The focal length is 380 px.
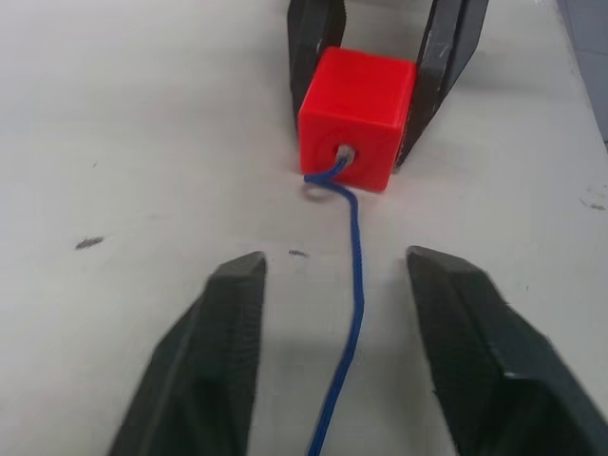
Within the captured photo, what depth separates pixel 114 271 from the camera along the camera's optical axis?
4.27 inches

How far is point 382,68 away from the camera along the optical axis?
0.363ft

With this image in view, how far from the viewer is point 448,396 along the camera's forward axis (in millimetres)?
73

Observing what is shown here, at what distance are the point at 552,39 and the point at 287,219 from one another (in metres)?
0.143

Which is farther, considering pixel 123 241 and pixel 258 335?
pixel 123 241

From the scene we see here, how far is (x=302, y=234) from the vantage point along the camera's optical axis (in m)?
0.114

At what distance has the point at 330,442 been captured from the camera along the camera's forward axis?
85 mm

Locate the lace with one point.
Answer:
[358, 276]

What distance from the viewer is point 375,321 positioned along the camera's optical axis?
10.0cm

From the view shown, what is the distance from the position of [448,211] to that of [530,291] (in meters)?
0.032

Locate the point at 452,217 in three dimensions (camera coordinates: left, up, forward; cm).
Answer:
(-4.6, 0.3, 11.7)

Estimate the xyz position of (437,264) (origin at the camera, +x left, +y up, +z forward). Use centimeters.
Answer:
(-2.9, -0.8, 8.1)

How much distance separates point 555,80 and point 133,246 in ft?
0.549

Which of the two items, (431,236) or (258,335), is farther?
(431,236)

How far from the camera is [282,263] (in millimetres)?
109

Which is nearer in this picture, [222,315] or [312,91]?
[222,315]

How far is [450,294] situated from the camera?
2.83 inches
